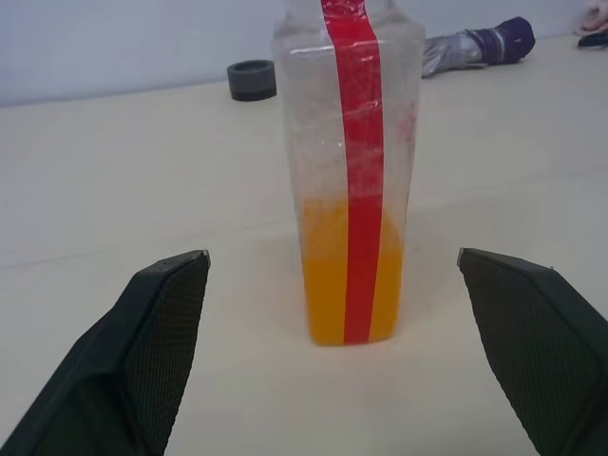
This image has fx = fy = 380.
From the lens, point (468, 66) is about 508 mm away.
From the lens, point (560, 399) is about 65 mm away.
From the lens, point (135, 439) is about 62 mm away.
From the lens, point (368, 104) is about 119 mm away.
